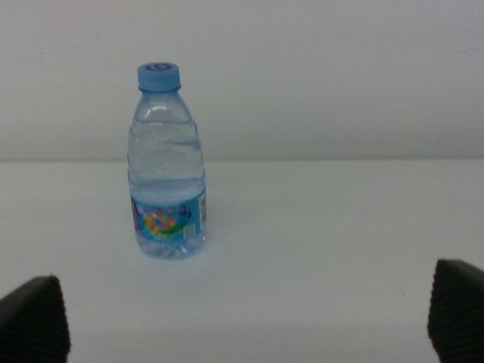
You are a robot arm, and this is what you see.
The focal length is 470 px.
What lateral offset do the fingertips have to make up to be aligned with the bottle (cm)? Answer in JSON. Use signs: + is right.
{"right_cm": -5.7}
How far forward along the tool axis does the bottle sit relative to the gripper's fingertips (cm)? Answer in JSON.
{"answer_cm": 24.8}
